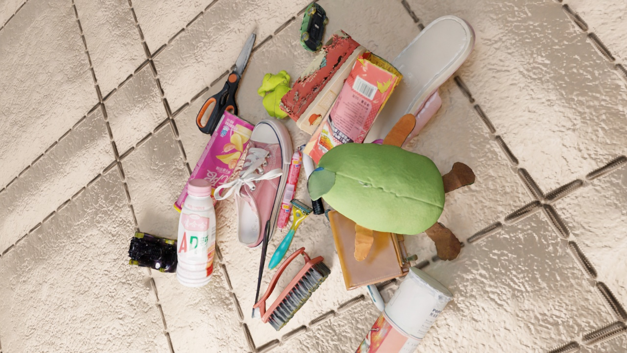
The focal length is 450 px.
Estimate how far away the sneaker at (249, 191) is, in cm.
80.2
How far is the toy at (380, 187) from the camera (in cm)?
65.1
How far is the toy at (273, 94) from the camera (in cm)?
84.8
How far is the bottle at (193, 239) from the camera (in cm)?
81.4
